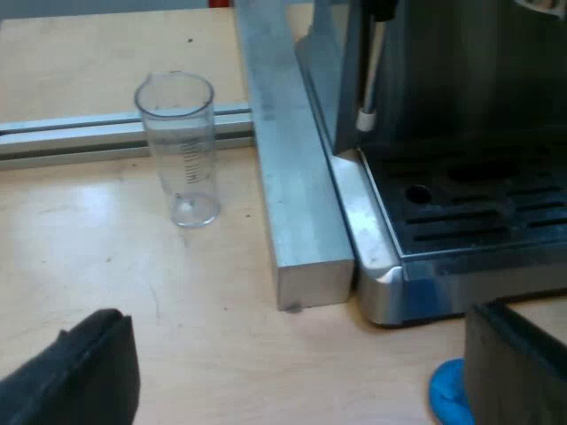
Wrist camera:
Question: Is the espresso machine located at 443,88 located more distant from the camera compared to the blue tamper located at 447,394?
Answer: yep

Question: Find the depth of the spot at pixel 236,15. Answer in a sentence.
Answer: The depth is 0.577 m.

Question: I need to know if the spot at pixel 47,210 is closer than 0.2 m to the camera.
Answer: nope

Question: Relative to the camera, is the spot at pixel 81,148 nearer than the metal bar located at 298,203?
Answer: nope

